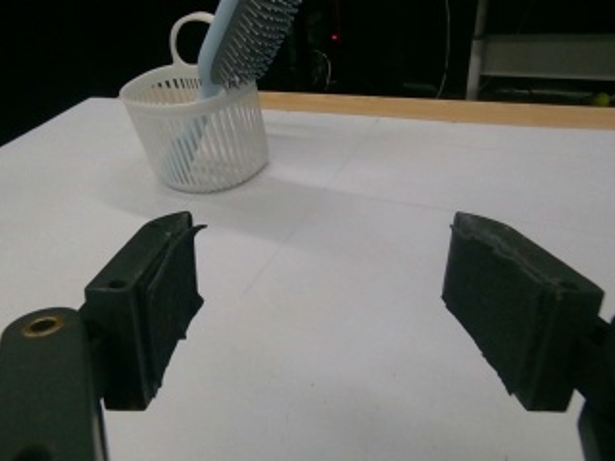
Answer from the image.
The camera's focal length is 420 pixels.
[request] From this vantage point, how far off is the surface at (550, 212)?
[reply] 31.6 cm
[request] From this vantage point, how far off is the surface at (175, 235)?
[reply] 9.0 cm
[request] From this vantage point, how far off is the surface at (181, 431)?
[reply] 22.0 cm
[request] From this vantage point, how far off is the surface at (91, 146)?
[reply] 52.9 cm
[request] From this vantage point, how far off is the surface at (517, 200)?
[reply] 33.2 cm
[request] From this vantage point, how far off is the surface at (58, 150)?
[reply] 53.3 cm
